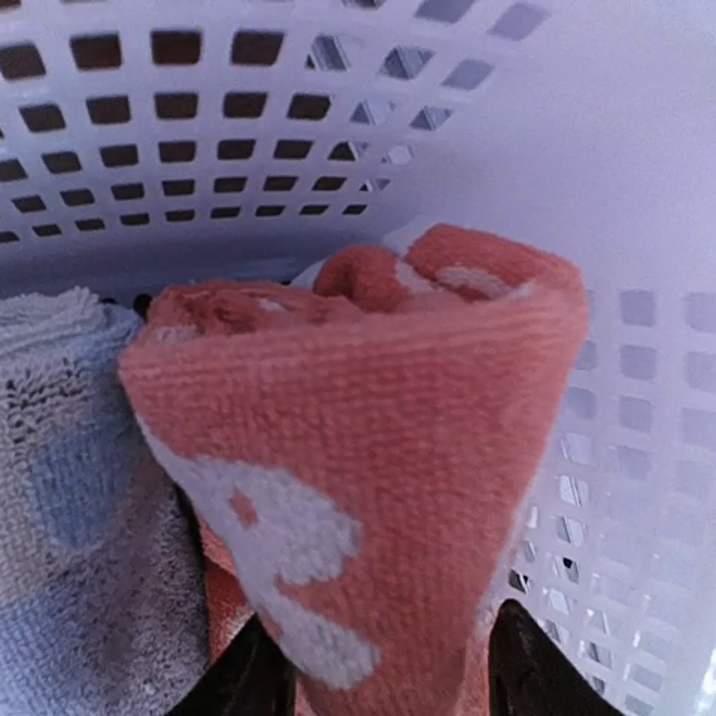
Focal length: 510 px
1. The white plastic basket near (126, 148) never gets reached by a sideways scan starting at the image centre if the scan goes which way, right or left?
Right.
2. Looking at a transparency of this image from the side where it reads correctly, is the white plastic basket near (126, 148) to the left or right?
Left.
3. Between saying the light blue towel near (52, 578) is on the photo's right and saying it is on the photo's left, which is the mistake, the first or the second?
The first.
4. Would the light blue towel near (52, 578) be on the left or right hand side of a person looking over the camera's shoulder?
Left.
